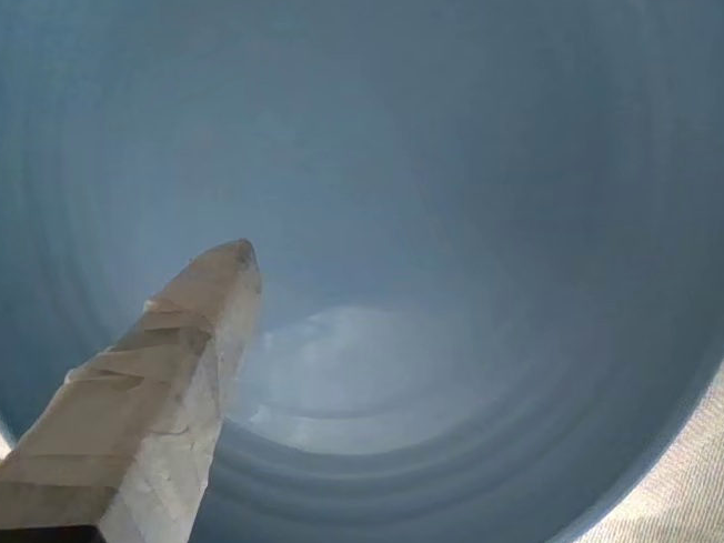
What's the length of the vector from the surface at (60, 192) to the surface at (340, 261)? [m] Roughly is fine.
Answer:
0.08 m
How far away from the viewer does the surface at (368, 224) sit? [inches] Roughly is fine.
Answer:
6 in
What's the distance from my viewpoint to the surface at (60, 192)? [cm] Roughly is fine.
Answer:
20 cm
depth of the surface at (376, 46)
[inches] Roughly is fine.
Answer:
6 in
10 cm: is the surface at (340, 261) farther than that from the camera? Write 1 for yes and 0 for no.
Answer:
1
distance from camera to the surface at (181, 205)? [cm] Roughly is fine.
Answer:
19 cm
